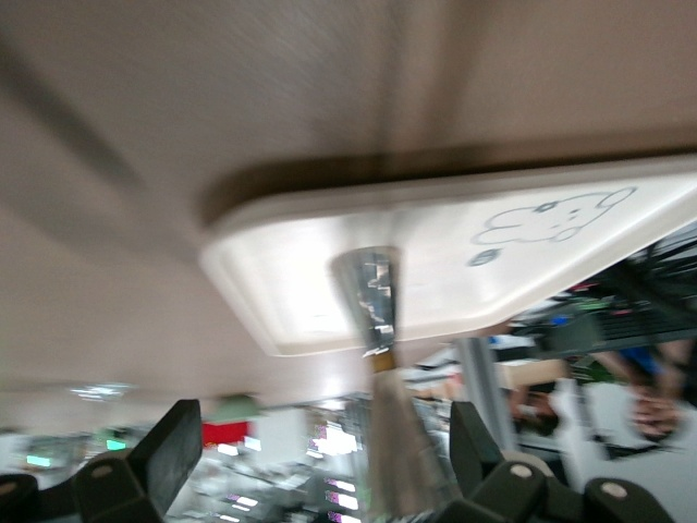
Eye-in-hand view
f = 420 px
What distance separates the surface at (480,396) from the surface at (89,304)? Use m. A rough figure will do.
0.45
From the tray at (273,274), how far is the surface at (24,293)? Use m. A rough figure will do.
0.12
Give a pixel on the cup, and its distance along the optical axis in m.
(370,300), 0.22m
